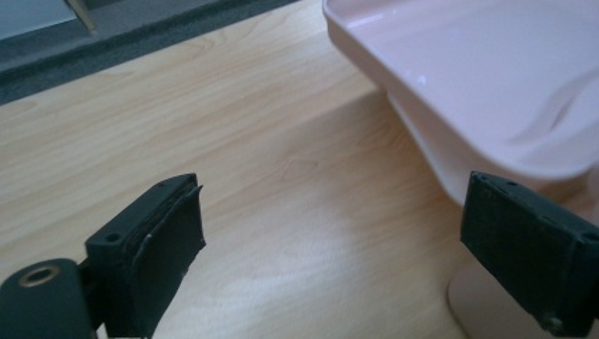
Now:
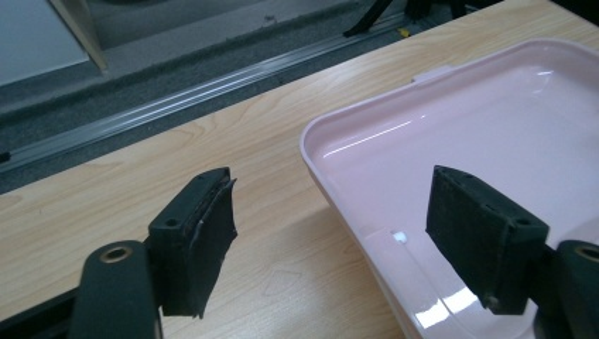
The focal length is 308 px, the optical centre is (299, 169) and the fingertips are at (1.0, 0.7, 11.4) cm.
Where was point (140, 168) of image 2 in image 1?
[153, 77]
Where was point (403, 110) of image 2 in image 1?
out of view
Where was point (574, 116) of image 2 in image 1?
out of view
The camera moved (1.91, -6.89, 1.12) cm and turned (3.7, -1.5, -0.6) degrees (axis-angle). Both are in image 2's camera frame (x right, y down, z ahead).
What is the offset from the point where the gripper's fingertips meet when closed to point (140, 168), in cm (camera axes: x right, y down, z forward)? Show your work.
Match in image 1: (153, 77)
Lens distortion: small
Without the rotation = (153, 77) rotated by (-3.7, 1.5, 0.6) degrees = (166, 98)
Disparity in y = 98 − 168 = -70 px
Pixels from centre = 98 − 169 = -71 px
Depth = (focal length × move down − pixels from centre × move ahead) / disparity = (308 × (-6.89) − (-71) × 1.12) / (-70) = (-2122.12 − (-79.52)) / (-70) = -2042.6 / (-70) = 29.2 cm
Right of the camera ≈ -15.3 cm
Down from the camera ≈ -0.1 cm
Offset = (right, down, depth) − fingertips = (-15.3, -0.1, 29.2) − (1.0, 0.7, 11.4) = (-16.3, -0.8, 17.8) cm
Would closing now pinch that exact spot? no
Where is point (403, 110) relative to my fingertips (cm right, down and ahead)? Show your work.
Match in image 1: out of view, so can't triangulate
Depth by eye ≈ 20.3 cm
Right of the camera = (x − centre x) × depth / focal length = (403 − 299) × 20.3 / 308 = 6.9 cm
Down from the camera = (y − centre y) × depth / focal length = (110 − 169) × 20.3 / 308 = -3.9 cm
Offset = (right, down, depth) − fingertips = (6.9, -3.9, 20.3) − (1.0, 0.7, 11.4) = (5.9, -4.6, 8.9) cm
Would closing now pinch that exact spot? no
